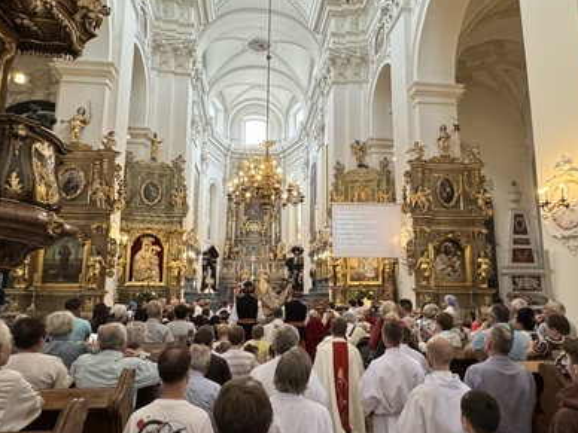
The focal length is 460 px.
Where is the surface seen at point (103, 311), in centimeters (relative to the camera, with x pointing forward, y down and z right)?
(558, 115, -222)

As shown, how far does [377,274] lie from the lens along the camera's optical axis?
469 inches

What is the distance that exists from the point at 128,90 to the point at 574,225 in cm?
968

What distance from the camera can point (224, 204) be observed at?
28731mm

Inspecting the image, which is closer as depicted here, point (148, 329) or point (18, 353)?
point (18, 353)

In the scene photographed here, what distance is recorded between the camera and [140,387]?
3153 mm

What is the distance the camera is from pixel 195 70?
1752 cm

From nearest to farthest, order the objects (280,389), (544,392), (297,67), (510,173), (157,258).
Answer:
(280,389), (544,392), (157,258), (510,173), (297,67)

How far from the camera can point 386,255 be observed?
10.3 metres

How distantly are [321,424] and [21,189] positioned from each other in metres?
3.29

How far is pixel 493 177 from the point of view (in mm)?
15164

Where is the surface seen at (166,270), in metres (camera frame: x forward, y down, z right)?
(12.33, 1.44, -3.24)

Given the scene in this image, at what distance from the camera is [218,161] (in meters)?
28.0

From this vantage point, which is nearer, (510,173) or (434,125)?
(434,125)

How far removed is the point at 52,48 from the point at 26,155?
7.57ft

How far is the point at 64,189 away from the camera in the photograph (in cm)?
934

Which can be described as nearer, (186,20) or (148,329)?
(148,329)

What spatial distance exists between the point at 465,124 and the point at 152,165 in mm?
10232

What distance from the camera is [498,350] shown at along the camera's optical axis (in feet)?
9.74

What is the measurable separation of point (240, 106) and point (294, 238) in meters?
10.1

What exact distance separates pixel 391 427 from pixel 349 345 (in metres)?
1.09

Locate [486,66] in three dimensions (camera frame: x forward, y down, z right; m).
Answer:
(15.12, -4.88, 6.44)

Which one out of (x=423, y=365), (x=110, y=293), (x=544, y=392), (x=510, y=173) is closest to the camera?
(x=544, y=392)
